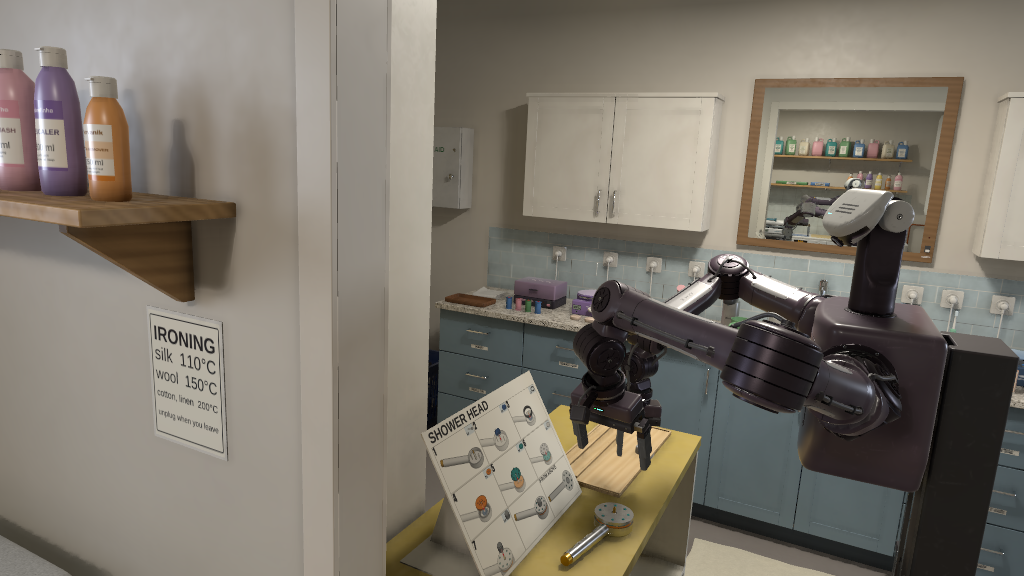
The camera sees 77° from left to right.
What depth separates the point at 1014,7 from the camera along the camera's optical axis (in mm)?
2596

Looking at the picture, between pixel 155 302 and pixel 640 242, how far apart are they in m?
2.698

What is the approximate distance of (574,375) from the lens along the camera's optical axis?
10.329 feet

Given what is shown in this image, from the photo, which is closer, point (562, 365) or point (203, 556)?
point (203, 556)

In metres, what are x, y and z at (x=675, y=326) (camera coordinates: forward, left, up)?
(0.851, -0.214, -0.050)

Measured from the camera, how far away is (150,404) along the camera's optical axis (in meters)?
1.114

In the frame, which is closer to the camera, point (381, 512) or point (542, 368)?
point (381, 512)

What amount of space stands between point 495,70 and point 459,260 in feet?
3.696

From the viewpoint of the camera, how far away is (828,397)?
2.522 ft

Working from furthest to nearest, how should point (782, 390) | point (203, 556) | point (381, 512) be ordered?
point (203, 556) > point (381, 512) > point (782, 390)

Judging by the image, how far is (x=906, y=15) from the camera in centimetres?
276.2

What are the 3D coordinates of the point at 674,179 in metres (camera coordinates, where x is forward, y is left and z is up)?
(3.113, -0.778, 0.520)

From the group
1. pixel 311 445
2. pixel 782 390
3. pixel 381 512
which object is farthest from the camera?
pixel 381 512

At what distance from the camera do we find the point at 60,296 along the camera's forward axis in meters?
1.190

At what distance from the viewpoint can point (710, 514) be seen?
3005mm

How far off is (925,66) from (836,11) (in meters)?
0.443

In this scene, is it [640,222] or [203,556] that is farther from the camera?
[640,222]

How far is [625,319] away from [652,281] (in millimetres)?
2583

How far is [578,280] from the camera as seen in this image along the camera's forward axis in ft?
11.907

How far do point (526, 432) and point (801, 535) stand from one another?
204.5 centimetres

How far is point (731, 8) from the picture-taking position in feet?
10.063

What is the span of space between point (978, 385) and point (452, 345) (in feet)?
8.688

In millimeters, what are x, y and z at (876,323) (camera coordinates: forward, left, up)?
(1050, -589, -57)
